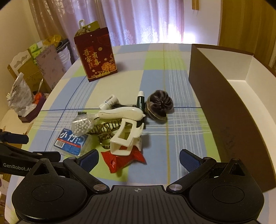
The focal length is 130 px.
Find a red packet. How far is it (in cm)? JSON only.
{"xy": [123, 159], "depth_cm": 21.0}
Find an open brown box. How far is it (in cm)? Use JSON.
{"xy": [224, 96], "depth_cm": 17.6}
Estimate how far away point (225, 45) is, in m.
0.51
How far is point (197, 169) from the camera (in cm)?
7.3
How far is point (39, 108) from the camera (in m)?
0.79
